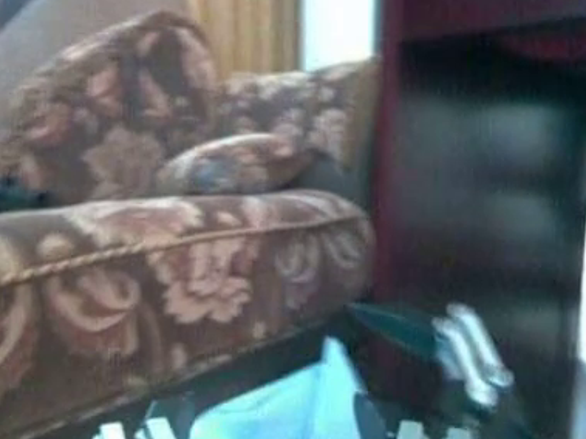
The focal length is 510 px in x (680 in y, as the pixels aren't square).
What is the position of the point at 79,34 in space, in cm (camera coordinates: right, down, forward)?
(-69.1, -44.7, 158.8)

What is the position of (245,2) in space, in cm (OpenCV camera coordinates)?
(-29.4, -96.9, 302.8)

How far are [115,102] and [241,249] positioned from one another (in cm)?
71.0

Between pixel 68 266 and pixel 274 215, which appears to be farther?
pixel 274 215

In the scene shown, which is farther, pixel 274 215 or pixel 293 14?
pixel 293 14

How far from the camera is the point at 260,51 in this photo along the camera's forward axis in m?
3.155

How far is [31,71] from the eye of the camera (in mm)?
1471

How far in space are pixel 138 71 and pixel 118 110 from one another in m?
0.134

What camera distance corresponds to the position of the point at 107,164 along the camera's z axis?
133.7cm

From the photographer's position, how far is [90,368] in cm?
68.1

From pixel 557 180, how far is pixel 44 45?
146.7cm

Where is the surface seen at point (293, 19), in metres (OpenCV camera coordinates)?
(-0.010, -0.980, 3.345)

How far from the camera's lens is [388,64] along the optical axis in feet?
2.394

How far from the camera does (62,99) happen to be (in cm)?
130.6

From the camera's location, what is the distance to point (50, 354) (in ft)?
2.112

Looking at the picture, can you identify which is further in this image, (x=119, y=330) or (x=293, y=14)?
(x=293, y=14)

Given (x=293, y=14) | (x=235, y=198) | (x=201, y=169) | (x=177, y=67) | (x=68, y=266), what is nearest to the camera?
(x=68, y=266)

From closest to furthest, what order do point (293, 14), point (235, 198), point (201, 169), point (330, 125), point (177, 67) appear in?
point (235, 198) → point (201, 169) → point (330, 125) → point (177, 67) → point (293, 14)

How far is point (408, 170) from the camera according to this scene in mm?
757

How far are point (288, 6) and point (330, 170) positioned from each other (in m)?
2.169

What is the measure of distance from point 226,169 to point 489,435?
3.147 ft

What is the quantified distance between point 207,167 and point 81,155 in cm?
37.5

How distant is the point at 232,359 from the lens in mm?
885
